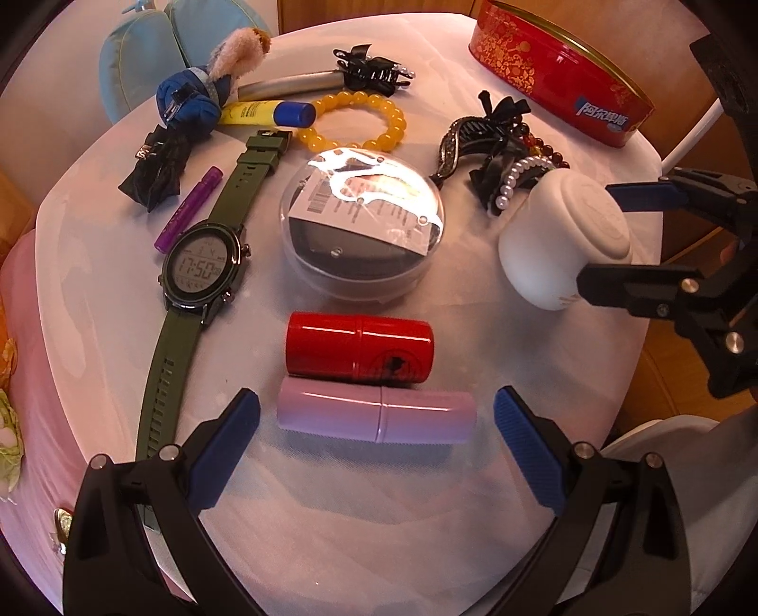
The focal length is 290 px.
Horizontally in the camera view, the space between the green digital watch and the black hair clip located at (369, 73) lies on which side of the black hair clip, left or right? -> left
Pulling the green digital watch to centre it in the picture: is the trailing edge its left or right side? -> left
